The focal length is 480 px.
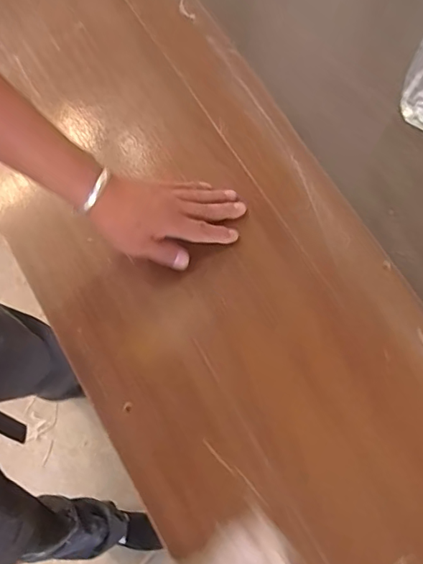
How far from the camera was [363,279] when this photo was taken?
557 millimetres

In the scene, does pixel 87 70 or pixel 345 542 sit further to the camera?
pixel 87 70

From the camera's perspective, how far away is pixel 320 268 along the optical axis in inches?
22.50

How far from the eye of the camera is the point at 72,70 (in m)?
0.72

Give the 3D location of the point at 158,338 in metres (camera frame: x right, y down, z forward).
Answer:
(-0.057, 0.070, 0.544)

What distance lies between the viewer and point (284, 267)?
0.57 m

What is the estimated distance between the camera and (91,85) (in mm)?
711

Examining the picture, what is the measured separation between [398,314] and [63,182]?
0.38 m

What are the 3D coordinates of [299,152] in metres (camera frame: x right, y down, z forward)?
(0.113, -0.147, 0.636)

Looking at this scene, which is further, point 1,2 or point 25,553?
point 1,2

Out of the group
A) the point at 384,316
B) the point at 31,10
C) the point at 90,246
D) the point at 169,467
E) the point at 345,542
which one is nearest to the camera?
the point at 345,542

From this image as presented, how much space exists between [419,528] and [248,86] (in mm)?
575

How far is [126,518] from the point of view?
3.412 feet

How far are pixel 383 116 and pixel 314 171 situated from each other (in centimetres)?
24.6

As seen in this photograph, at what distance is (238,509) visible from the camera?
436 millimetres

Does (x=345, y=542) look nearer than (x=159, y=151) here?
Yes

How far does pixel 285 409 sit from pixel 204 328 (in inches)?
5.14

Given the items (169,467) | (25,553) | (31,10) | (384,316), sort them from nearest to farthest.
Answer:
1. (169,467)
2. (384,316)
3. (25,553)
4. (31,10)

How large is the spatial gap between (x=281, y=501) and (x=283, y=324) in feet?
0.65

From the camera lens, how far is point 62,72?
0.73 metres

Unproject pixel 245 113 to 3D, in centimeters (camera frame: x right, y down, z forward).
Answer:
(4.9, -19.9, 67.4)

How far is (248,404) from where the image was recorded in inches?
19.70

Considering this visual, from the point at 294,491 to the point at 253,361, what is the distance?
14.9 centimetres
